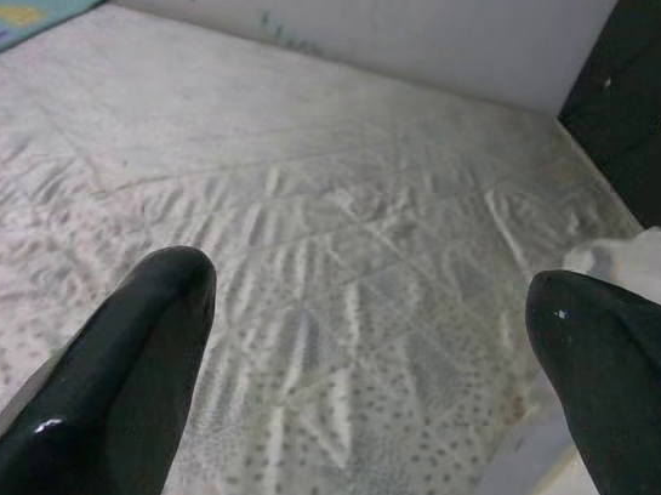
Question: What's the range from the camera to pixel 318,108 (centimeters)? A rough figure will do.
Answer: 104 centimeters

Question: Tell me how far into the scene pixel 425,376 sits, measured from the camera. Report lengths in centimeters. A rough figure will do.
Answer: 54 centimeters

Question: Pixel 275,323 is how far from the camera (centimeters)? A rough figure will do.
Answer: 55 centimeters

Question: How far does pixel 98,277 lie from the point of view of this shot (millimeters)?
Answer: 544 millimeters

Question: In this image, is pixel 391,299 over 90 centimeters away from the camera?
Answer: nope

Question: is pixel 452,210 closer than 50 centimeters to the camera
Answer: nope

